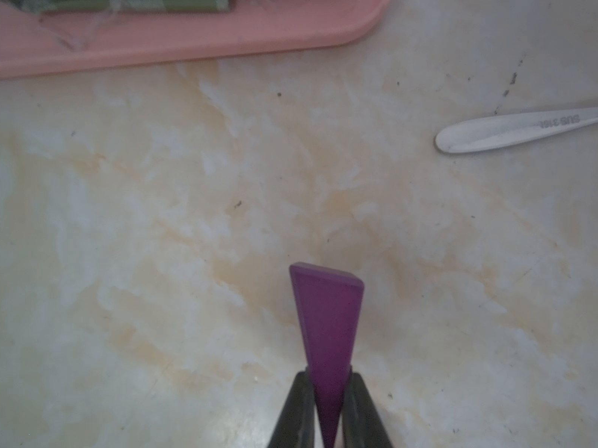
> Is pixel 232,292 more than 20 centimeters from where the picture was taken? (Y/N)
N
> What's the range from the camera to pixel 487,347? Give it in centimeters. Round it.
Its depth is about 11 centimeters.
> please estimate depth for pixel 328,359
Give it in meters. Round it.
0.08 meters or so.
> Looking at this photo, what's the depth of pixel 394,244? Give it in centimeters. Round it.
I'd estimate 12 centimeters.
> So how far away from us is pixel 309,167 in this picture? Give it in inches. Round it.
Looks like 5 inches.
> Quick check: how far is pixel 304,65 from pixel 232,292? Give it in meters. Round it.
About 0.11 meters, straight-line.
